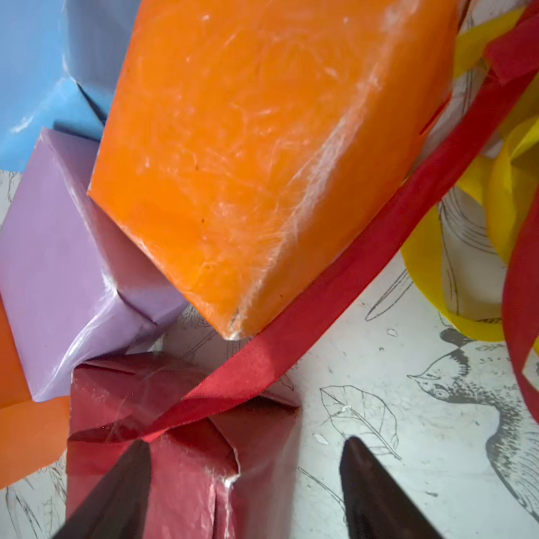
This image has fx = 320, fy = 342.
Which way is the dark red box located at (x=192, y=490) from the hand, and how far along each of the hand's axes (inches)? Answer in a sentence.
The move is 1.0 inches to the left, 2.4 inches down and 1.1 inches forward.
